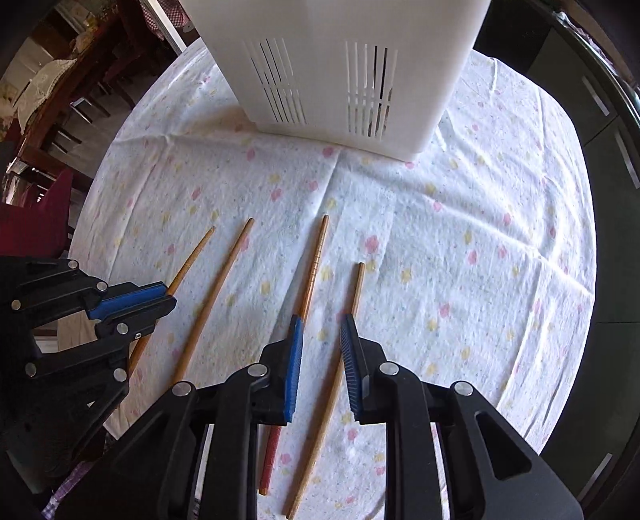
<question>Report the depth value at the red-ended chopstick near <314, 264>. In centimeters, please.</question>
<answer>roughly 15.6 centimeters</answer>
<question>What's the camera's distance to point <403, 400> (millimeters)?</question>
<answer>roughly 66 millimeters</answer>
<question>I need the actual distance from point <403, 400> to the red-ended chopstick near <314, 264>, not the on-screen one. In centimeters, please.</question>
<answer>roughly 10.4 centimeters</answer>
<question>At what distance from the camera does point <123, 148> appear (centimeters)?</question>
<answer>roughly 21.0 centimeters</answer>
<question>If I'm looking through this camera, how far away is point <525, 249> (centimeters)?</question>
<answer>roughly 14.2 centimeters</answer>
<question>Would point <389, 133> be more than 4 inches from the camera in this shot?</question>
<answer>yes</answer>
